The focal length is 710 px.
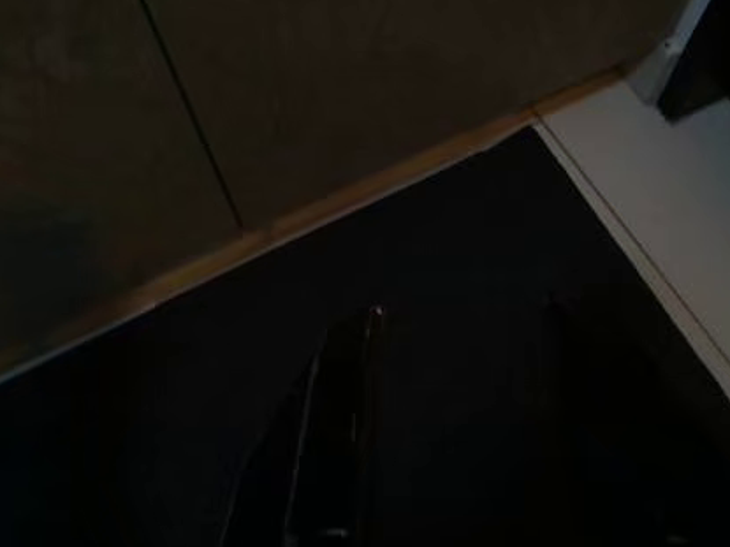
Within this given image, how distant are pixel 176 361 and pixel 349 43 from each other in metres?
0.378

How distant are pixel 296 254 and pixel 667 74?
47.8cm

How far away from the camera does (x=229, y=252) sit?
28.63 inches

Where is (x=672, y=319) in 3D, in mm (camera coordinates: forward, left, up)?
(741, -327, -48)

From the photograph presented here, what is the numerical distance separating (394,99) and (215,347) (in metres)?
0.312

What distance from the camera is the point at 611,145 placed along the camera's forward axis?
0.827 meters

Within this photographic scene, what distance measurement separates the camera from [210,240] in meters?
0.675

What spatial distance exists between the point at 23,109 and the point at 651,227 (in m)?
0.638

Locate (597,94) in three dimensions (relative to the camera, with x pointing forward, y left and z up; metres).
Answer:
(0.853, -0.288, 0.224)

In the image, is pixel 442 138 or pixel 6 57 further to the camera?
pixel 442 138

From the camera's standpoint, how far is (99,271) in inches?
24.81

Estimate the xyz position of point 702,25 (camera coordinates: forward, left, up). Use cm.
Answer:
(72.7, -36.5, 26.8)

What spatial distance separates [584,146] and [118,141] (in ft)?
1.792

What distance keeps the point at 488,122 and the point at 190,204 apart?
12.84 inches

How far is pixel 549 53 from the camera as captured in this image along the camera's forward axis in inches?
27.16

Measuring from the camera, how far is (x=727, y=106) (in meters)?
0.849

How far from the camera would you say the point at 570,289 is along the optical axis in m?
0.755

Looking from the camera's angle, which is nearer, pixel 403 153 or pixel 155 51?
pixel 155 51

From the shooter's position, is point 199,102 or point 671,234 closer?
point 199,102

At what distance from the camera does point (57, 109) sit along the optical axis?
1.479 ft

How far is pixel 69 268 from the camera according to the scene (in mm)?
602
